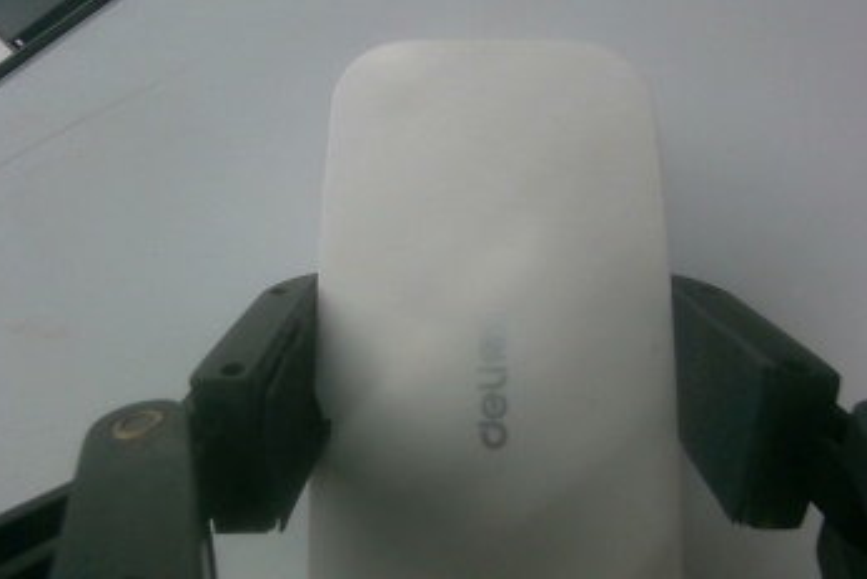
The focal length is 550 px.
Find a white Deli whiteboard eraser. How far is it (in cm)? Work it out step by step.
Pixel: (497, 472)
Edges: (319, 310), (670, 310)
Apparent span = 670 - 319 = 351 px
Real span ≈ 5.9 cm
Distance = focal length * real span / apparent span = 550 * 5.9 / 351 = 9.2 cm
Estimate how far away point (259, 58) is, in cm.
13.5
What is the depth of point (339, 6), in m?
0.137
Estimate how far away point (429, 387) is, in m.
0.089
